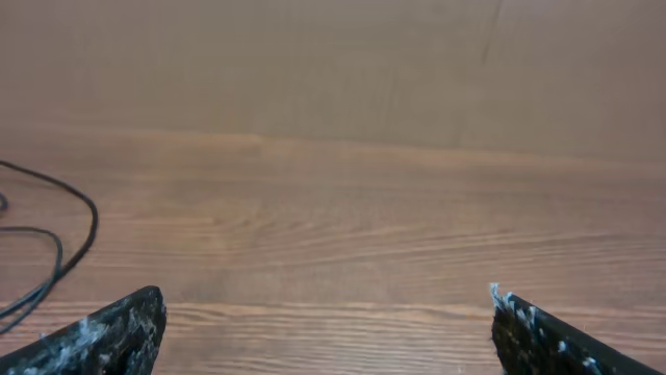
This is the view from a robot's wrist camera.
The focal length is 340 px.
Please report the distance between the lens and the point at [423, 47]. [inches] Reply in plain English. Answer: Relative to the camera, the point at [423, 47] sits at a depth of 22.1 in.
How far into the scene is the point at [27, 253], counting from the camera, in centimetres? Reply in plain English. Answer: Along the camera's viewing axis, the point at [27, 253] is 32.2 cm out.
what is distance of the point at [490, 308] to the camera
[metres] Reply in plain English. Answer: Along the camera's viewing axis, the point at [490, 308] is 0.321 m out.
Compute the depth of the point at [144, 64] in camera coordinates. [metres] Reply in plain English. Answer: The point at [144, 64] lies at roughly 0.543 m from the camera.
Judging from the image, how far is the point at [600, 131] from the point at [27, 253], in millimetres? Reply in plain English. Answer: Measured point to point, the point at [600, 131] and the point at [27, 253] are 911 mm apart.
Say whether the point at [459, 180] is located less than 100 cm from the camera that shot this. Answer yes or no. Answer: Yes.
